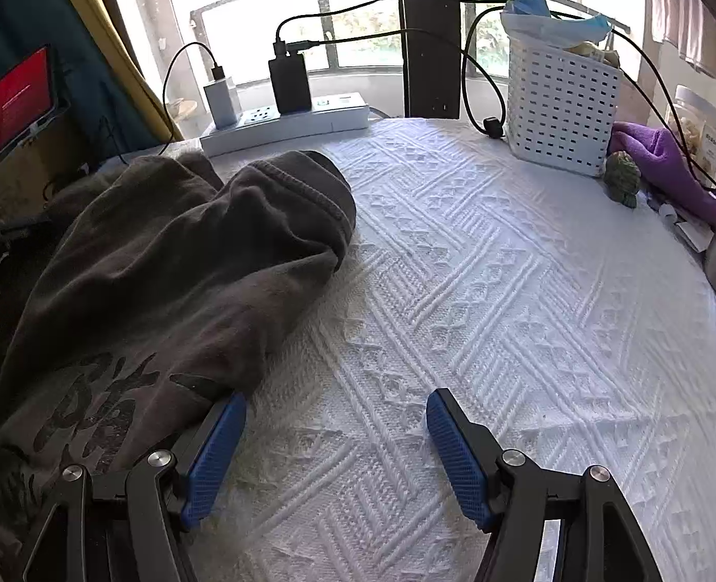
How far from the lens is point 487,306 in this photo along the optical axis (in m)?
0.153

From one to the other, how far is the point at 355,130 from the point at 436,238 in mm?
197

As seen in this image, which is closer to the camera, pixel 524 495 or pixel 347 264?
pixel 524 495

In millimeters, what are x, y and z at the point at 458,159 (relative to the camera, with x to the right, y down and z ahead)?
(88, -115, 252)

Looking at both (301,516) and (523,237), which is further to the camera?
(523,237)

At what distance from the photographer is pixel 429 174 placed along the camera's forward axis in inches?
9.37

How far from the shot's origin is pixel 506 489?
0.212ft

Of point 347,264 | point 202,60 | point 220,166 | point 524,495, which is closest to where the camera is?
point 524,495

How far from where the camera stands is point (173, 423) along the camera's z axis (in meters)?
0.092

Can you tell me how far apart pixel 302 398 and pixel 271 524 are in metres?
0.055

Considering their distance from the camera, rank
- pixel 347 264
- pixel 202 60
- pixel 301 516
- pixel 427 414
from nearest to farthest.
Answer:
pixel 301 516, pixel 427 414, pixel 347 264, pixel 202 60

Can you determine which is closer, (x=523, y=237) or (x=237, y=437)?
(x=237, y=437)

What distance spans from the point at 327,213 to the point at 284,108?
0.222m

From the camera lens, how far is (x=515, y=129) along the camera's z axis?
243mm

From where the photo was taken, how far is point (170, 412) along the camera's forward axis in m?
0.093

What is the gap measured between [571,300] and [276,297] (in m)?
0.154

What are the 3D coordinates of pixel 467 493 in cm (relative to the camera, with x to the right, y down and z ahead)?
(3.2, 5.5, 7.2)

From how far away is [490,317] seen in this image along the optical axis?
0.486 feet

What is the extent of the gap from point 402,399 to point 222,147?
1.063 ft

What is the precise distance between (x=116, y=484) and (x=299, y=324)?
110 mm

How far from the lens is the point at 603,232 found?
18.2 centimetres

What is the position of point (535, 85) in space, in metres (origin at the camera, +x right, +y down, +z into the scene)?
(0.151, -0.172, 0.195)

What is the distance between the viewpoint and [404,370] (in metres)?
0.134
